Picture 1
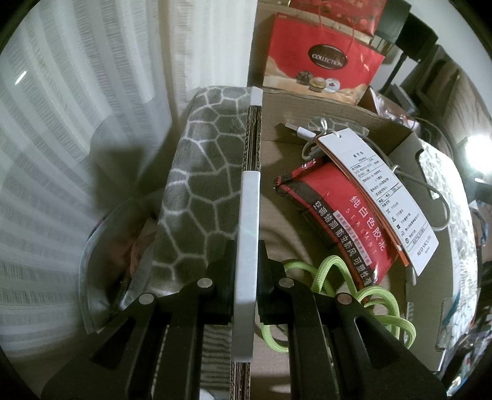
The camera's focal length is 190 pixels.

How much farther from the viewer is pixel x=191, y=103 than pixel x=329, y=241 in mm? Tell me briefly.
By about 105 mm.

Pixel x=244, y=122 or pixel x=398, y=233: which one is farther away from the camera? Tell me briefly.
Pixel x=244, y=122.

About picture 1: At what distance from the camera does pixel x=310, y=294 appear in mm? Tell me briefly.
About 69 mm from the camera.

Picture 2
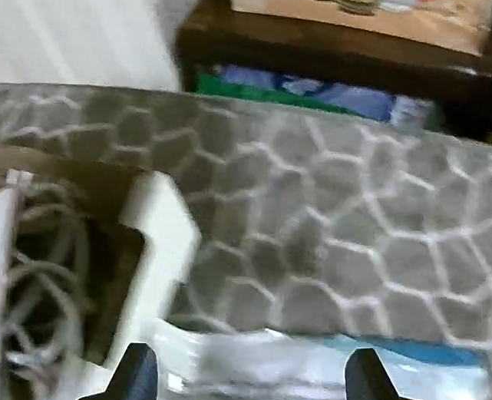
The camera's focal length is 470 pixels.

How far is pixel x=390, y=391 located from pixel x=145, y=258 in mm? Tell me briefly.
It's about 119 mm.

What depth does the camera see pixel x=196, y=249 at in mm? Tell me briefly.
Roughly 240 mm from the viewpoint.

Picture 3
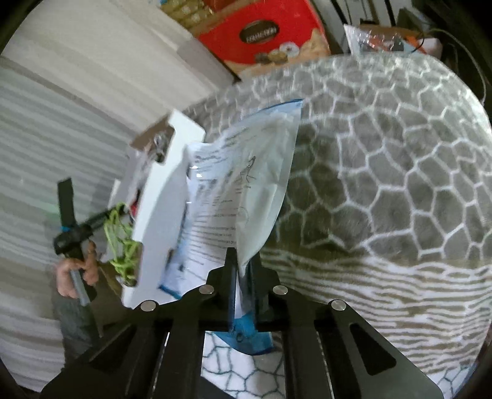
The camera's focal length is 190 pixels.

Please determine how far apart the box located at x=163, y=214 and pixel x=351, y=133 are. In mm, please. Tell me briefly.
The distance is about 215 mm.

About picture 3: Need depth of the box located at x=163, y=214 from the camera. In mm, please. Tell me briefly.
Its depth is about 207 mm.

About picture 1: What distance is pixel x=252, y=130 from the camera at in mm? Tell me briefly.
About 111 mm.

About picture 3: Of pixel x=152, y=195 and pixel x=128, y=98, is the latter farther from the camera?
Yes.

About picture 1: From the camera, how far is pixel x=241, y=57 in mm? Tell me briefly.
Its depth is about 304 mm.

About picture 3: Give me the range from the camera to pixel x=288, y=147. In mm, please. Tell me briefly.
127 mm, roughly.

